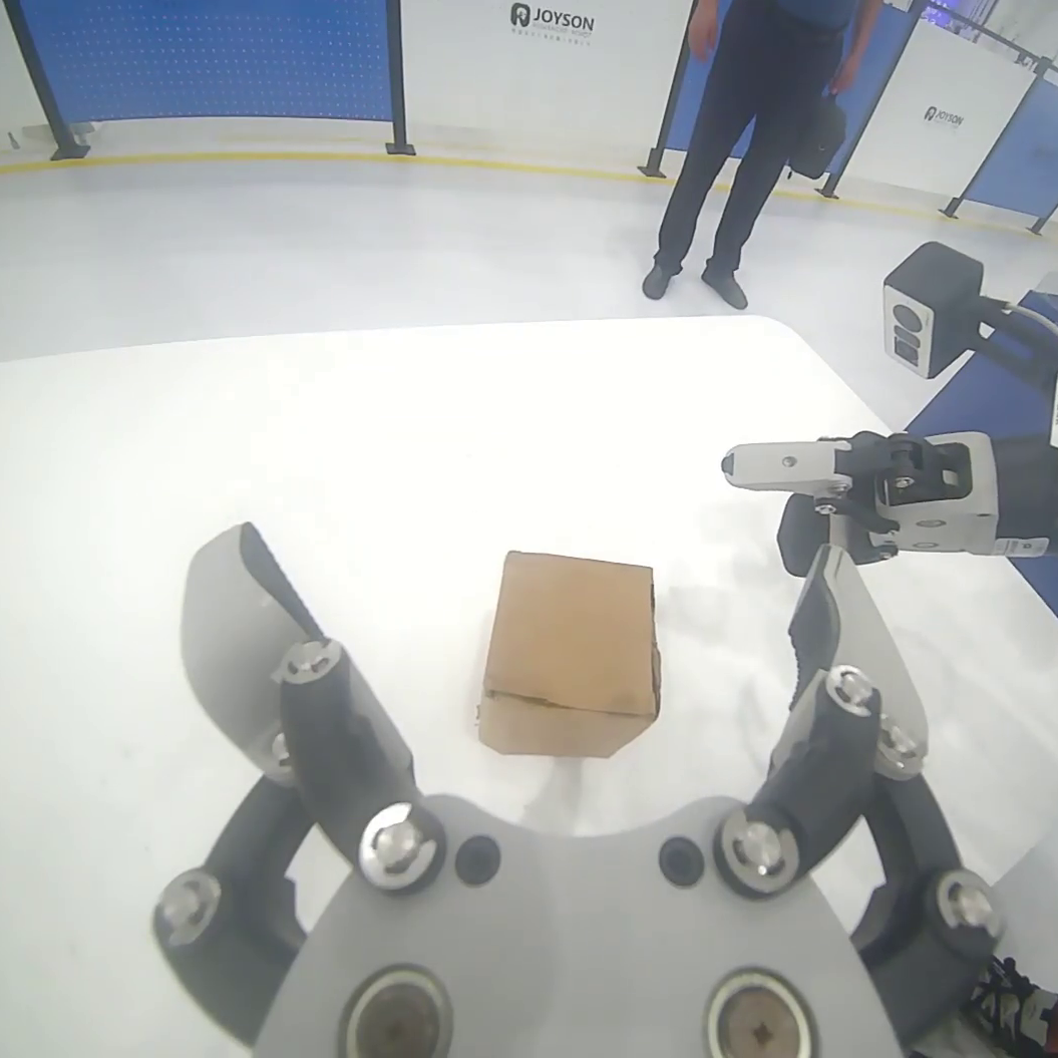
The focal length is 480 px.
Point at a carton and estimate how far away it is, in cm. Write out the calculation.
Location: (568, 650)
Endpoints: (487, 651), (658, 663)
Apparent size = sqrt((658 - 487)**2 + (663 - 651)**2) = 171 px
Actual size ~ 8.2 cm
Depth = focal length * actual size / apparent size = 480 * 8.2 / 171 = 23.0 cm
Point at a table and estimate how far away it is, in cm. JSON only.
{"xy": [365, 451], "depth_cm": 38.3}
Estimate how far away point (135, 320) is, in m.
1.445
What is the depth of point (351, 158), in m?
2.381
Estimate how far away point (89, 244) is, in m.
1.643
